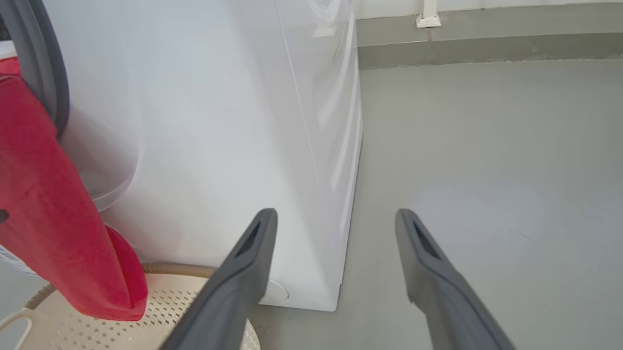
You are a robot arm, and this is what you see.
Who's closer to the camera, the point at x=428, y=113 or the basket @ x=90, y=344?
the basket @ x=90, y=344
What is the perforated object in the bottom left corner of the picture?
A plastic basket
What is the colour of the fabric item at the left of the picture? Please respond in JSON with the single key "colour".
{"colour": "red"}
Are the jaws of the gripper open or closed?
Open
